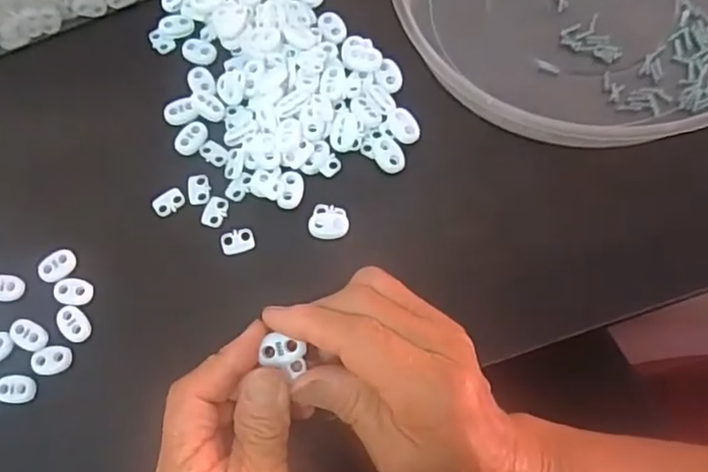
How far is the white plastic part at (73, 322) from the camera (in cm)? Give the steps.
Edges: (73, 306), (73, 343)
True size ≈ 2.1 cm
Size in the image = 343 − 306 = 37 px
Focal length ≈ 590 px
Depth = focal length × true size / size in the image = 590 × 2.1 / 37 = 33.5 cm
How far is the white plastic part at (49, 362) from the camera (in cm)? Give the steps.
Edges: (30, 360), (72, 360)
True size ≈ 2.3 cm
Size in the image = 72 − 30 = 42 px
Depth = focal length × true size / size in the image = 590 × 2.3 / 42 = 32.3 cm
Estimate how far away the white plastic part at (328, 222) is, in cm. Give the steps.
Edges: (307, 223), (349, 223)
True size ≈ 2.4 cm
Size in the image = 349 − 307 = 42 px
Depth = focal length × true size / size in the image = 590 × 2.4 / 42 = 33.7 cm
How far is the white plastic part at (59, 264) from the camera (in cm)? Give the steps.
Edges: (38, 275), (75, 256)
True size ≈ 2.4 cm
Size in the image = √((75 − 38)² + (275 − 256)²) = 42 px
Depth = focal length × true size / size in the image = 590 × 2.4 / 42 = 33.7 cm
